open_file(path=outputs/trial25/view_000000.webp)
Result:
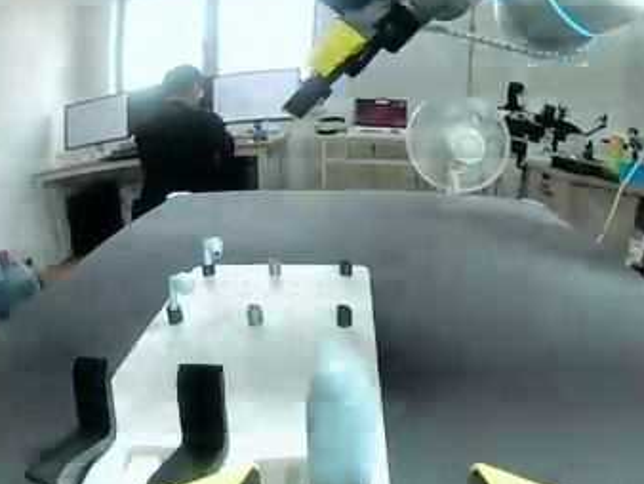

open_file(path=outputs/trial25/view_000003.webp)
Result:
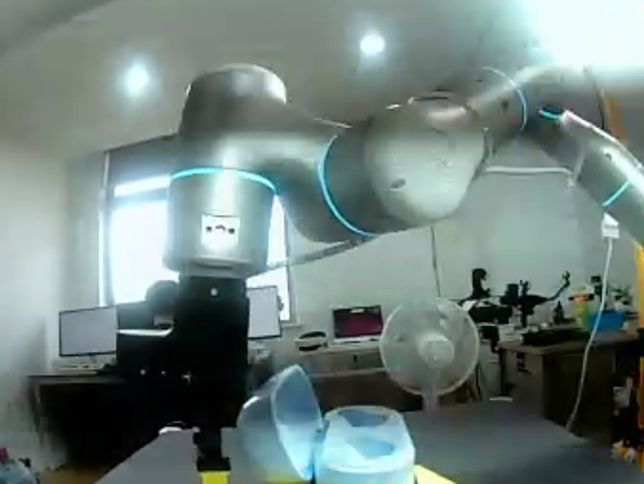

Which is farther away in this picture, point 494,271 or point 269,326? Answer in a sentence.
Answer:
Point 494,271, it's more distant.
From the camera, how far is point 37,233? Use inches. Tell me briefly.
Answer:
Estimated at 97.9 in.
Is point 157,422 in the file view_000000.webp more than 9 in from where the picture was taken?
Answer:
No.
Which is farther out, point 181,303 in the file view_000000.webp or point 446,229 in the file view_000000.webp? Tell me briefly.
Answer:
Probably point 446,229 in the file view_000000.webp.
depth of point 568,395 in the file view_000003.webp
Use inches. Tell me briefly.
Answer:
Approximately 52.6 in.
